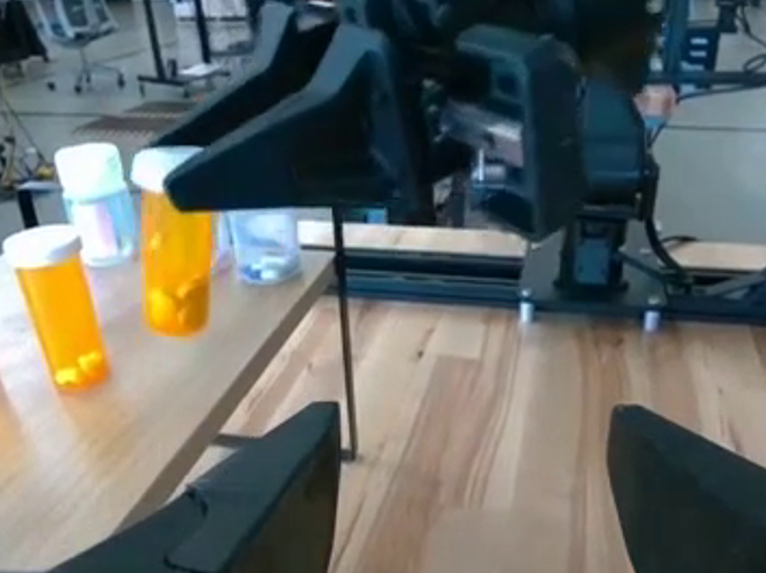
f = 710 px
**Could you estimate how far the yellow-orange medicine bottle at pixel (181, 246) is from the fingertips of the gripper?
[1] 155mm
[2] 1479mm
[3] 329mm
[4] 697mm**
1

